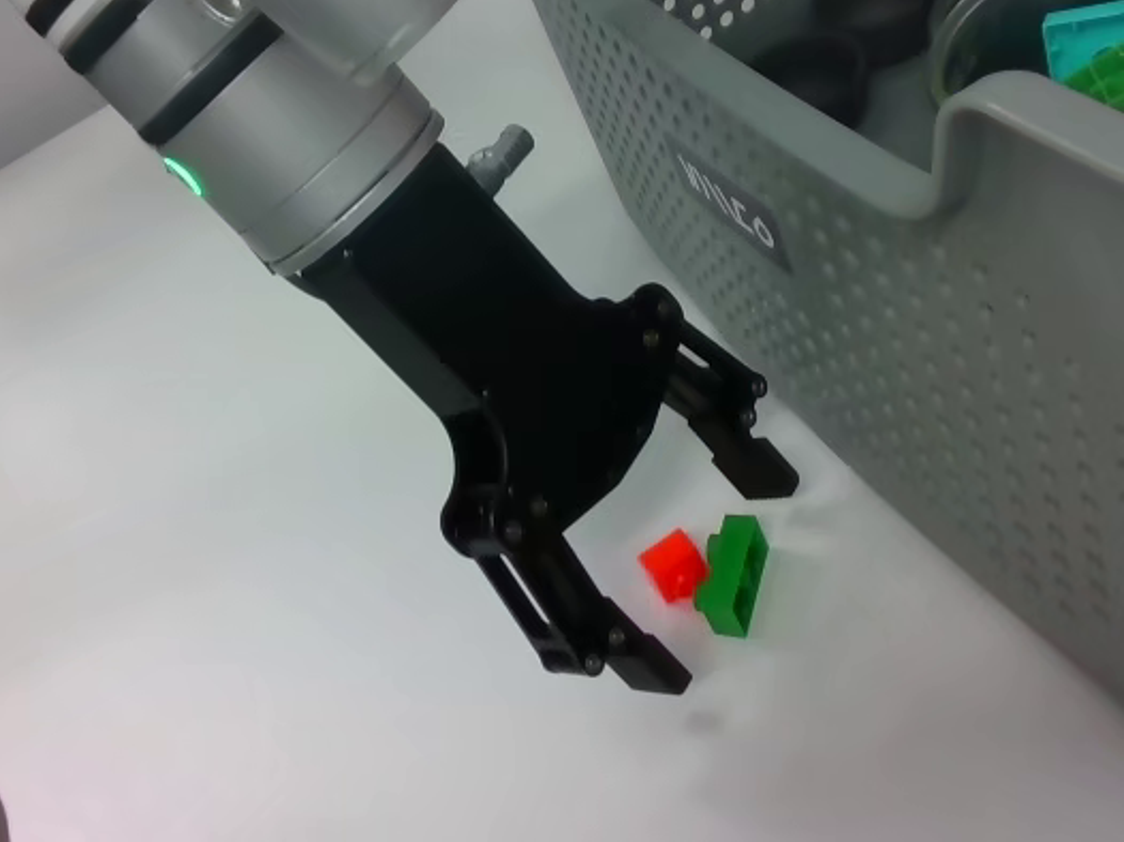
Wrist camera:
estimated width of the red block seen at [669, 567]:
0.7 in
